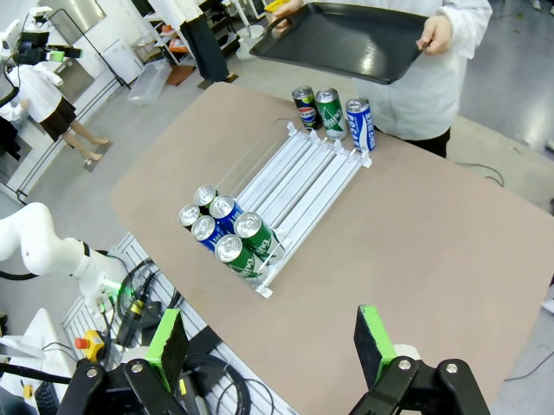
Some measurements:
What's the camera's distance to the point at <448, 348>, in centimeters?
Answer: Roughly 45.2 cm.
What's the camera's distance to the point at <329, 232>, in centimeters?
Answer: Roughly 64.3 cm.
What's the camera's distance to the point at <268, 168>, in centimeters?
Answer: Roughly 77.8 cm.
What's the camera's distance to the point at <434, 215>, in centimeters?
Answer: Roughly 57.8 cm.
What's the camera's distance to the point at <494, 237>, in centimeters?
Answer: Roughly 51.0 cm.
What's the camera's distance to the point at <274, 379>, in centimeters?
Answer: Roughly 53.1 cm.
